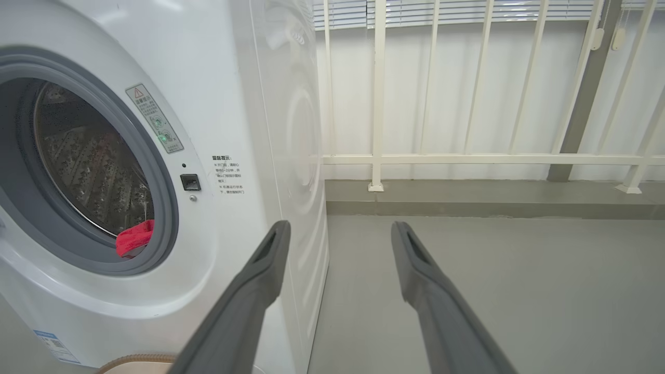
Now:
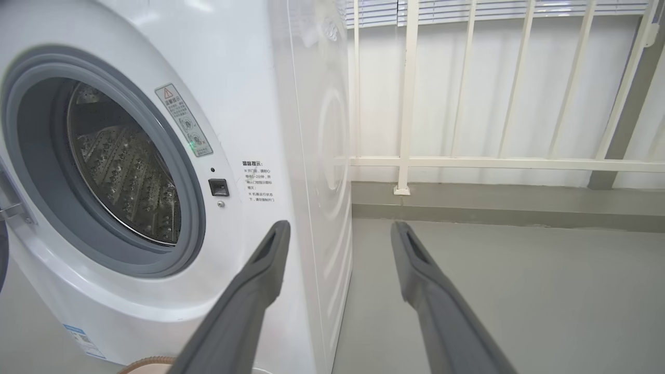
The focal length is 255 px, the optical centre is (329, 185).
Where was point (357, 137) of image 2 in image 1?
[332, 136]
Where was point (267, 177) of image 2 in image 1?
[236, 171]
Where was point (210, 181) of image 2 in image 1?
[181, 176]
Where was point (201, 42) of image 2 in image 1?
[169, 44]
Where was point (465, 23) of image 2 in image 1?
[430, 26]
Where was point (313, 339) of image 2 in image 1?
[287, 326]
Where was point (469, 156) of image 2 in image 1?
[437, 153]
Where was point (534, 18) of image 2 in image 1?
[492, 23]
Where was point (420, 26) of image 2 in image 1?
[387, 29]
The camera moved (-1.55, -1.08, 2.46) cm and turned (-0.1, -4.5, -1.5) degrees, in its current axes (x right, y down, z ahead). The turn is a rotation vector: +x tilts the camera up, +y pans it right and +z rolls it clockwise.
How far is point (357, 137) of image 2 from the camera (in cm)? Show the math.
In image 1: (332, 136)
Lens distortion: small
With the camera's turn undone = (332, 136) rotated by (0.1, 4.5, 1.5) degrees = (353, 136)
Shift in x = 353 - 357 = -4 px, too small to triangulate
Depth by eye ~ 105.9 cm
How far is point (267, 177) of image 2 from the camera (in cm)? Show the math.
In image 1: (236, 171)
Lens distortion: small
With the camera's turn undone = (236, 171) rotated by (0.1, 4.5, 1.5) degrees = (258, 169)
Shift in x = 258 - 267 = -9 px, too small to triangulate
Depth by eye ~ 26.4 cm
